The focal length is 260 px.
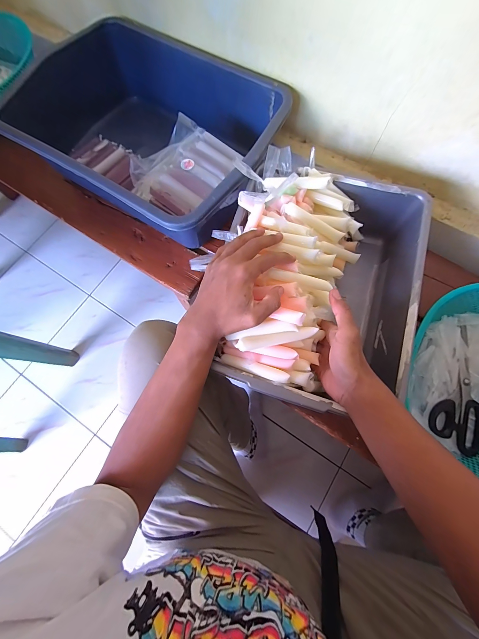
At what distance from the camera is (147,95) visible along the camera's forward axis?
66.2 centimetres

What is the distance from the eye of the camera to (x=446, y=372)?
446 millimetres

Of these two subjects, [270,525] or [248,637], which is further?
[270,525]

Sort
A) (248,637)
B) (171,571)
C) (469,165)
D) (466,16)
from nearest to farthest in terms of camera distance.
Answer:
1. (248,637)
2. (171,571)
3. (466,16)
4. (469,165)

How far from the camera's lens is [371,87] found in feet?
1.458

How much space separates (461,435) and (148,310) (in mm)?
817

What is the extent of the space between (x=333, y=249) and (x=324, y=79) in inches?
12.49

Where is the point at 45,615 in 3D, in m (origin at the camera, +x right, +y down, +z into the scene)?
(-0.140, 0.214, 0.191)

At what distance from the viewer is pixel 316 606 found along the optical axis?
0.361 meters

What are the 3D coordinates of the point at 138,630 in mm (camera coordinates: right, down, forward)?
(-76, 233, 198)

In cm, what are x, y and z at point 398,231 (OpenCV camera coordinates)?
(29.5, -16.3, 48.8)

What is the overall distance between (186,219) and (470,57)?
44.7 cm

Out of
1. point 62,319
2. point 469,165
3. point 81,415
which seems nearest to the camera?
point 469,165

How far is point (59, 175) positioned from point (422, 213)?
0.801 m

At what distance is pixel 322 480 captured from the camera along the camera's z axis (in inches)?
27.60

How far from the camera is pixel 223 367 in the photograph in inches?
14.58

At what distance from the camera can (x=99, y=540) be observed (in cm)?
24.4

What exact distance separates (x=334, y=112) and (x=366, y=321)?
401 mm

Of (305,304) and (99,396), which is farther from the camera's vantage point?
(99,396)

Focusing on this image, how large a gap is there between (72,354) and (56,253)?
1.241 feet

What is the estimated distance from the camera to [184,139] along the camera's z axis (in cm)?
51.9

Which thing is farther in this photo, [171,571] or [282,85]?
[282,85]

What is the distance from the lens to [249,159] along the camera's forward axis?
44.2 centimetres
